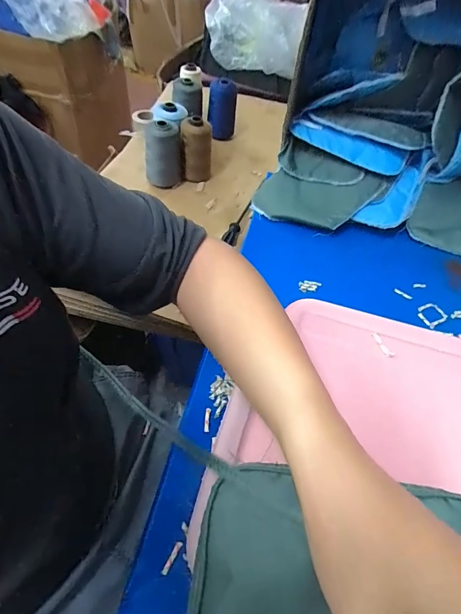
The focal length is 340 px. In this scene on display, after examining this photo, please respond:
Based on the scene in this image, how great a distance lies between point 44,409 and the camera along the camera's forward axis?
1.353 ft

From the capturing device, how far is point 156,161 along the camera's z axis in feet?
2.13

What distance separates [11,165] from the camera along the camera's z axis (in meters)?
0.21

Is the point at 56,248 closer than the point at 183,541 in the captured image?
Yes

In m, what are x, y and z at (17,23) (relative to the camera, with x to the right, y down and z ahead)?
(-0.724, -0.965, 1.162)

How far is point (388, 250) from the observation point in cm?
60.5

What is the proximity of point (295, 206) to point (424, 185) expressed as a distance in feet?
0.82

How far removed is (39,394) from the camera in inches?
15.92

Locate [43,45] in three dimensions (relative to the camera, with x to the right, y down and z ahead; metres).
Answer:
(-0.623, -0.874, 1.141)

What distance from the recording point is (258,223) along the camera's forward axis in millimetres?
639

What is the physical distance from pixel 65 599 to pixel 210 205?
2.073 ft

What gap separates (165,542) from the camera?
336mm

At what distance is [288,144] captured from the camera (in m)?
0.65

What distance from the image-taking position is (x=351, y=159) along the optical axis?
627 mm

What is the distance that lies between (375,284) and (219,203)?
33.7 centimetres

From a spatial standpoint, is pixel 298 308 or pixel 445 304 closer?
pixel 298 308

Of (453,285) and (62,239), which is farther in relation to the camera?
(453,285)

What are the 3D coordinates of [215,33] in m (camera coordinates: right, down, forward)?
(-0.044, -0.785, 0.980)

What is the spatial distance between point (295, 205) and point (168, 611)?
59.2cm

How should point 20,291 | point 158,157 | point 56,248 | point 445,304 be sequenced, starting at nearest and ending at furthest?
point 20,291 < point 56,248 < point 445,304 < point 158,157

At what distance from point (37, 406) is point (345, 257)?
20.39 inches

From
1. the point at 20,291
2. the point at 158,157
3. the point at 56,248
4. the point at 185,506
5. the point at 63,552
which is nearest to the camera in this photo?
the point at 20,291

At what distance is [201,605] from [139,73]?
2.81m
